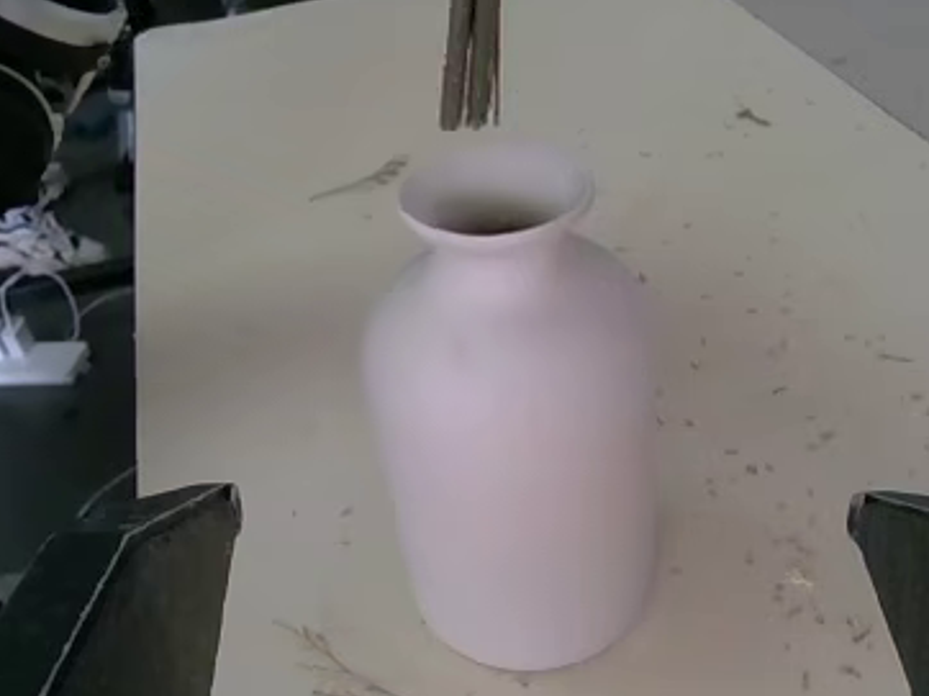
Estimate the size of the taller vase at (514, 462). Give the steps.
Physical size ≈ 14.7 cm
Edge pixels: (489, 145), (531, 668)
Apparent size = √((531 - 489)² + (668 - 145)²) = 525 px
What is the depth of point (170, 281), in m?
0.48
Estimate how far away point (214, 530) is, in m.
0.10
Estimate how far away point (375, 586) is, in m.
0.33
